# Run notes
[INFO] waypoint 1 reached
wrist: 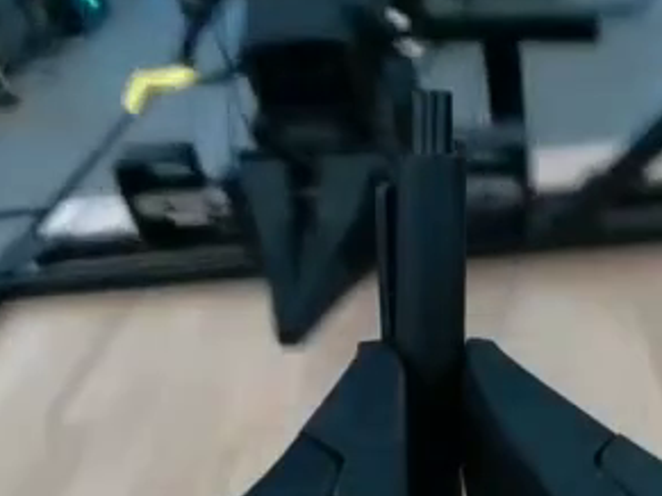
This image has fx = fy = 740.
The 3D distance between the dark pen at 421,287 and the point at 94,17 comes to 525.7 cm.
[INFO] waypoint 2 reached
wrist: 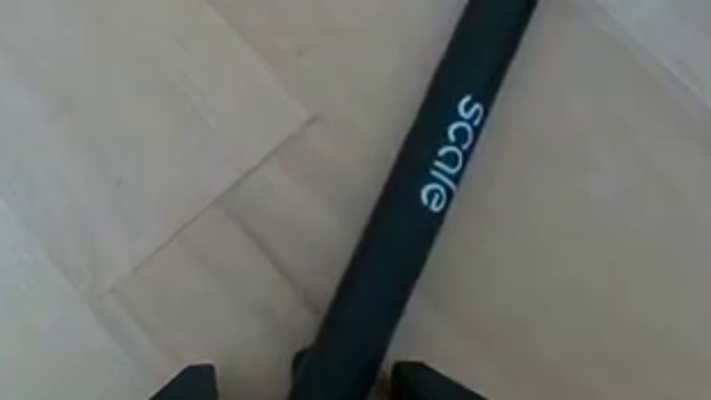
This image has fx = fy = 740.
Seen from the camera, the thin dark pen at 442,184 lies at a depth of 9.9 cm.
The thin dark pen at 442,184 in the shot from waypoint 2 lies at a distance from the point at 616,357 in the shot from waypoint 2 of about 3.1 cm.
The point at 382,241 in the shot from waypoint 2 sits 9.6 cm from the camera.
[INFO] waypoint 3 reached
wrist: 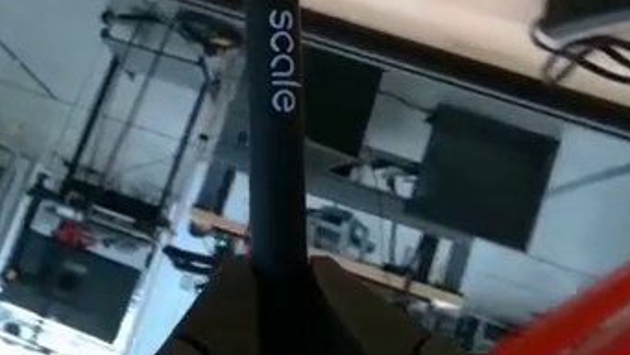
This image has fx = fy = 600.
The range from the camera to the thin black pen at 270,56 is 10.0 cm.
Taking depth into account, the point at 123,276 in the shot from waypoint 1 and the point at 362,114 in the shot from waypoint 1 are 40.5 cm apart.
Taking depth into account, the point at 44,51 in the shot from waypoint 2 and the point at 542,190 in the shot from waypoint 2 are 7.1 cm apart.
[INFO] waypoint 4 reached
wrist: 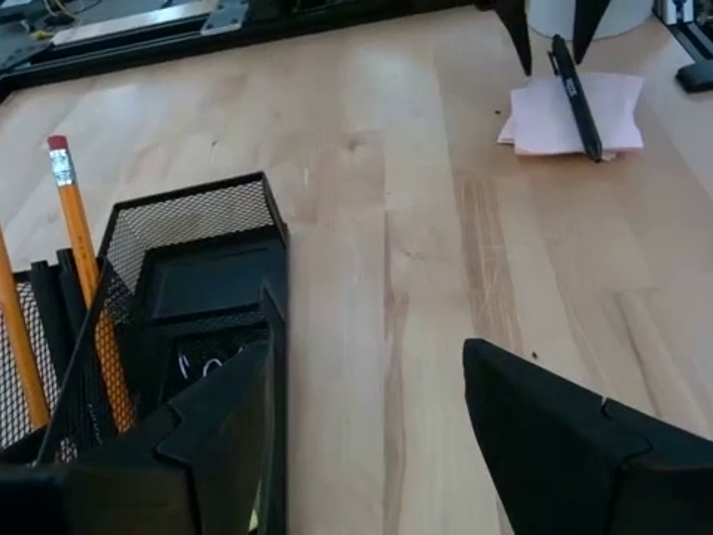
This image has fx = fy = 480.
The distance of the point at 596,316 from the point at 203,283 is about 22.9 cm.
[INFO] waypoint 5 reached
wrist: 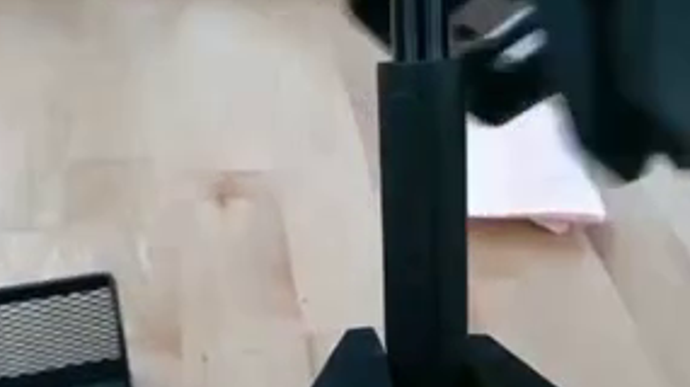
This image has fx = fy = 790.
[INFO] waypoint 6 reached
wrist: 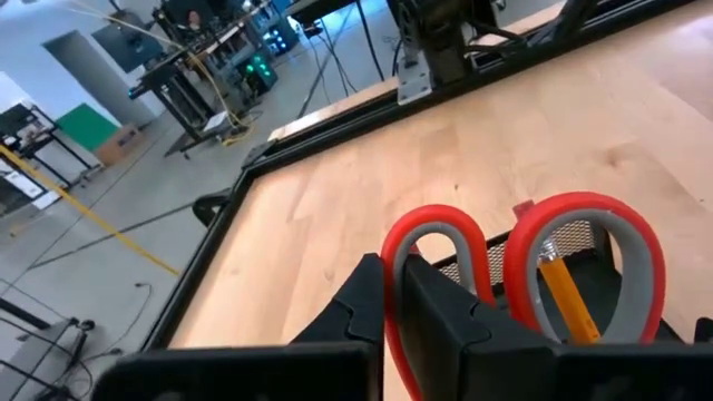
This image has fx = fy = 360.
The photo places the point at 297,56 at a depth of 519.9 cm.
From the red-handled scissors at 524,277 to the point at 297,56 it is 562.0 cm.
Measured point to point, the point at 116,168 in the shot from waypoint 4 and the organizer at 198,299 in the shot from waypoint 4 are 20.5 cm apart.
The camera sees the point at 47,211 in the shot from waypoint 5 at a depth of 33.5 cm.
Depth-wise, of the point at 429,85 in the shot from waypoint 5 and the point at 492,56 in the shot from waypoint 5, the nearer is the point at 429,85 in the shot from waypoint 5.
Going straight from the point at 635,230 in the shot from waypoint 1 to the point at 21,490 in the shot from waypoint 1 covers 47.6 cm.
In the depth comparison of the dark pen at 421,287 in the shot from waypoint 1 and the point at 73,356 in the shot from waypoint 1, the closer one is the dark pen at 421,287 in the shot from waypoint 1.
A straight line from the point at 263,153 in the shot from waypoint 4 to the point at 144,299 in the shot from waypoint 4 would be 16.0 cm long.
